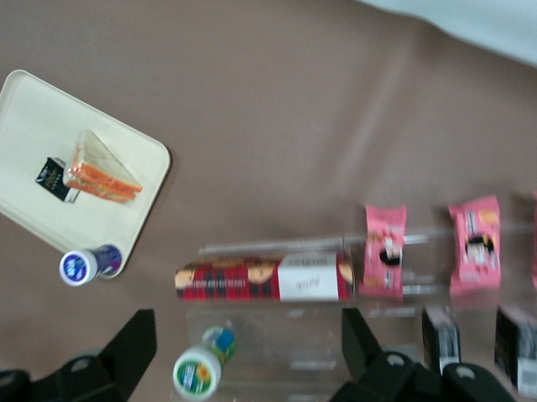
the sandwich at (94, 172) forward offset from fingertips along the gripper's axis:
350 millimeters
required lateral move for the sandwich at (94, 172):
left
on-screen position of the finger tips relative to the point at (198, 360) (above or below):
above
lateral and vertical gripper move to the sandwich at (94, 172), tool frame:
267 millimeters to the left and 54 millimeters up
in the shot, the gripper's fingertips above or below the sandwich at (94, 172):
below
